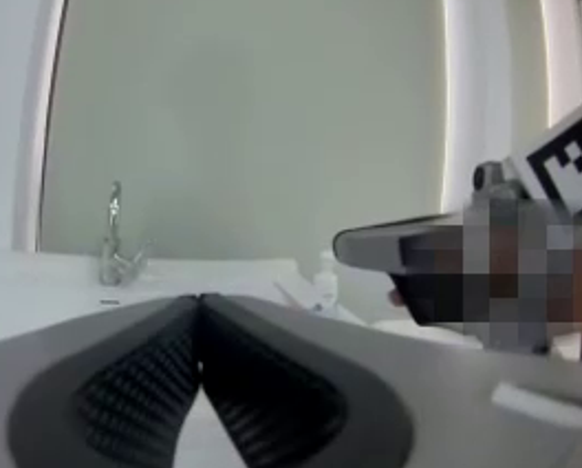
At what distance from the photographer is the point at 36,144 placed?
0.716m

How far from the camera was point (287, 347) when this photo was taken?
0.270 ft

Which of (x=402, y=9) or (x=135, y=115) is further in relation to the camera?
(x=402, y=9)

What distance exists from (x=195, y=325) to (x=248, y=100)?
995 mm

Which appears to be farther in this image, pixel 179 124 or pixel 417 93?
pixel 417 93

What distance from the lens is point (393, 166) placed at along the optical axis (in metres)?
1.316

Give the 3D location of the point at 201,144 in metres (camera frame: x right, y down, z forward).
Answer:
(-0.264, -0.265, 0.955)

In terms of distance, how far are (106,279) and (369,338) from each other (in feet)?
2.522

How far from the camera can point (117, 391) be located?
6.6cm

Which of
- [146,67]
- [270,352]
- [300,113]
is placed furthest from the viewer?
[300,113]

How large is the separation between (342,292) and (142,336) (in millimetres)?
1270

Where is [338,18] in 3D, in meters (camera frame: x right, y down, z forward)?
(0.214, -0.757, 1.070)

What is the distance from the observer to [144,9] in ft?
2.516

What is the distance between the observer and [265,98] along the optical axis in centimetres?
101.3

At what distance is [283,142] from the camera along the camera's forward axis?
1078mm

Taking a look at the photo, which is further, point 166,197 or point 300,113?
point 300,113

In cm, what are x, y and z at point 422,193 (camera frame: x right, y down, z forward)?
(54.9, -15.1, 142.0)

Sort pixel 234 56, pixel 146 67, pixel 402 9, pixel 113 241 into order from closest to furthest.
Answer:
pixel 113 241 → pixel 146 67 → pixel 234 56 → pixel 402 9

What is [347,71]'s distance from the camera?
113.1 cm

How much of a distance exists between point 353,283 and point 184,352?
1271 millimetres

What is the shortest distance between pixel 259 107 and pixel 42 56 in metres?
0.682

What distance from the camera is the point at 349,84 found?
3.760 feet

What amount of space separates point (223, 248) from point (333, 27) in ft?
2.849
